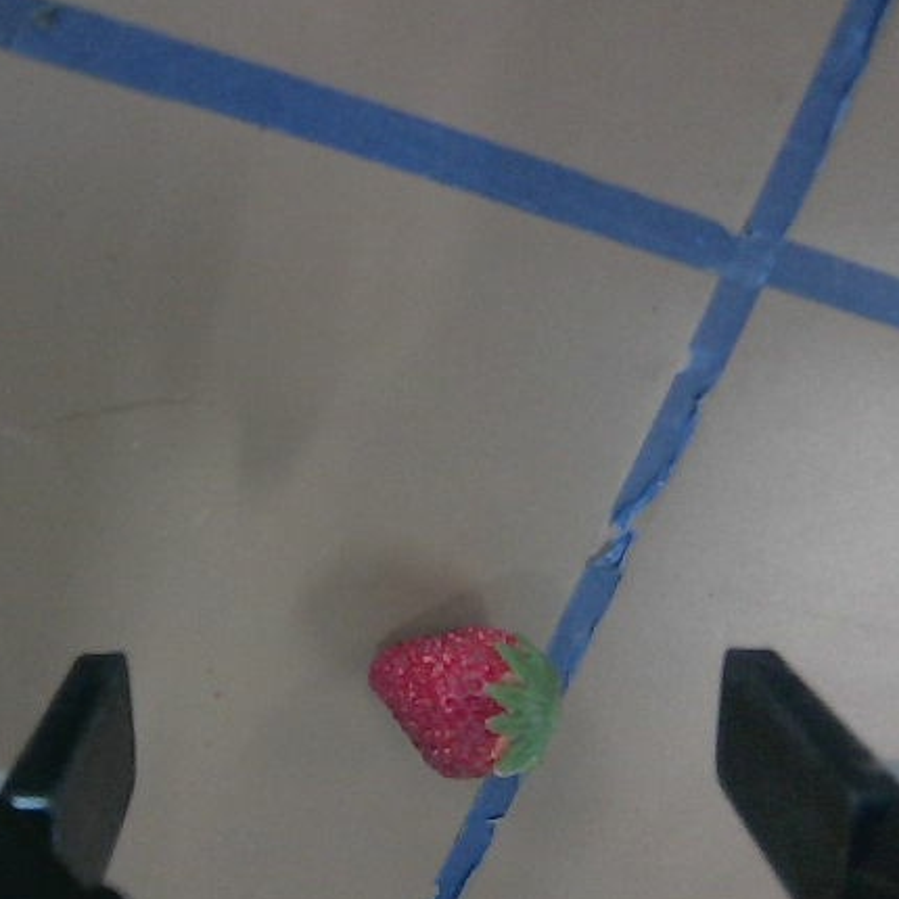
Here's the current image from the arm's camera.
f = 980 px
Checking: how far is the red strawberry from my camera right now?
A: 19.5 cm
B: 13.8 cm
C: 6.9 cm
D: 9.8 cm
A

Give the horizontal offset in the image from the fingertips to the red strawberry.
1.2 cm to the right.

